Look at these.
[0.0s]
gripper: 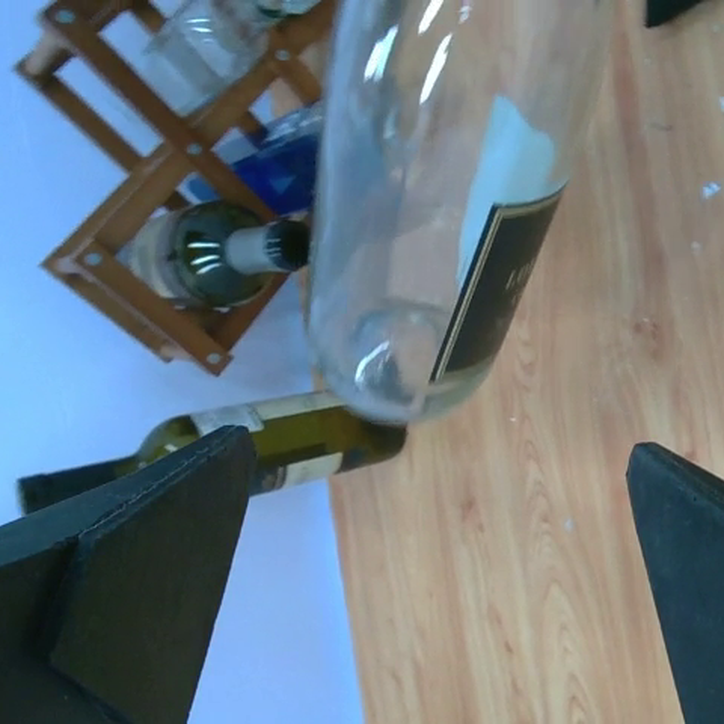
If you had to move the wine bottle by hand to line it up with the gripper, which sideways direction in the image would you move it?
right

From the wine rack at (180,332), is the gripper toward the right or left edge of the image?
right

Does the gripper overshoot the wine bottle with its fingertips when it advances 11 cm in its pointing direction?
no

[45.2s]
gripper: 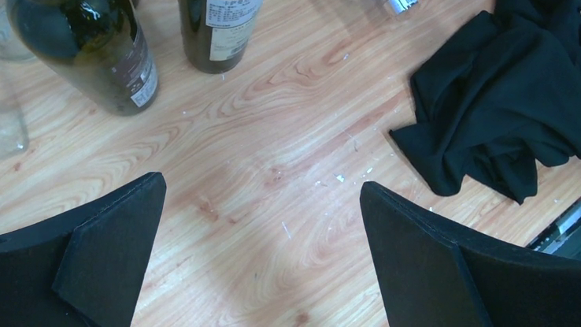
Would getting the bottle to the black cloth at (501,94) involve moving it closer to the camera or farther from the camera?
farther

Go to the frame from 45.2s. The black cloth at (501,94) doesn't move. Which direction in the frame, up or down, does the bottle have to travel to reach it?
down

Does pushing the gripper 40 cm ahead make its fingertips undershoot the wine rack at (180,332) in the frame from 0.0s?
no

